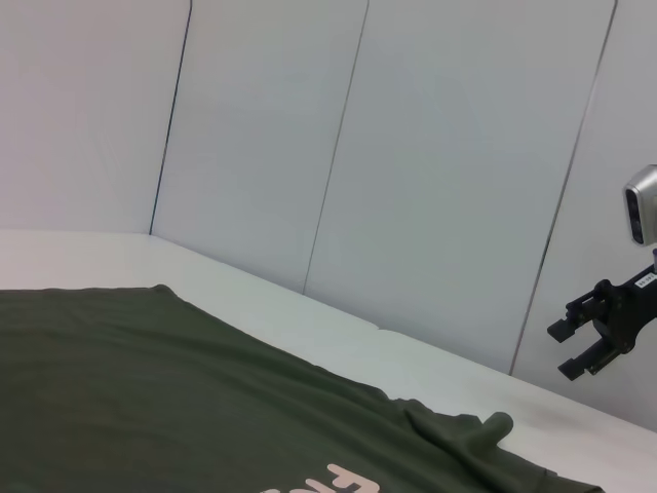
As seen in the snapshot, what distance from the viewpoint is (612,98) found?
85.1cm

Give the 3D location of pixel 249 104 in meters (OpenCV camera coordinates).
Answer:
(-0.130, -0.266, 1.141)

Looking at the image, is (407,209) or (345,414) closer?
(345,414)

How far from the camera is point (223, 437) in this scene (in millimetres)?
508

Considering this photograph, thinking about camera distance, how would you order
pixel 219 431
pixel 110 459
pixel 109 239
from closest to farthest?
1. pixel 110 459
2. pixel 219 431
3. pixel 109 239

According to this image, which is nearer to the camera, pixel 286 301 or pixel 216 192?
pixel 286 301

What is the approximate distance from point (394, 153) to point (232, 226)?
345mm

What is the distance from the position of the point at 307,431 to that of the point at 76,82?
77.5 centimetres

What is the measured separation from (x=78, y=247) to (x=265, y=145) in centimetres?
36.2

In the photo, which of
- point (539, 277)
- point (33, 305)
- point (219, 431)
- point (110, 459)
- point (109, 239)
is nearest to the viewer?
point (110, 459)

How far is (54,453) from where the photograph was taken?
0.432 m

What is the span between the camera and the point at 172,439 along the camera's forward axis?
0.487 m

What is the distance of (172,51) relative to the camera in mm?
1186

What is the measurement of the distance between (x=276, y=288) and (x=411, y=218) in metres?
0.262

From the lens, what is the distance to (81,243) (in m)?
1.050

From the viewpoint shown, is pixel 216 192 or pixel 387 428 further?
pixel 216 192

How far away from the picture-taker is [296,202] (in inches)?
43.29

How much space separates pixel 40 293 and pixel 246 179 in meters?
0.477

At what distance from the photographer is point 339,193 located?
3.467ft

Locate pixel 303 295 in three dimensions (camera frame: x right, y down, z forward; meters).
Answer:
(-0.031, 0.077, 1.074)

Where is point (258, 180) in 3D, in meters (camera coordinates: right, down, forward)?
(-0.115, -0.128, 1.137)

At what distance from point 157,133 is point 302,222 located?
13.83 inches

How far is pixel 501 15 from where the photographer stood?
921mm
